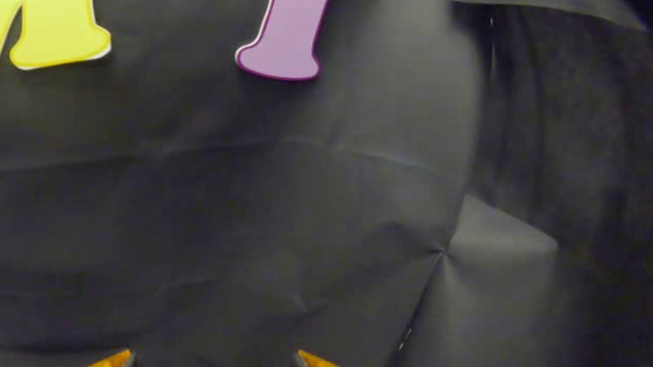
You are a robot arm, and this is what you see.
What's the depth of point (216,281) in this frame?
About 0.584 m.
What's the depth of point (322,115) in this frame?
About 0.530 m.
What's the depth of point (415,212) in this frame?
About 0.564 m.
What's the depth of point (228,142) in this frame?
About 0.490 m.
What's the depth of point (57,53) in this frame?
About 0.311 m.
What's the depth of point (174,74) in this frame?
About 0.412 m.
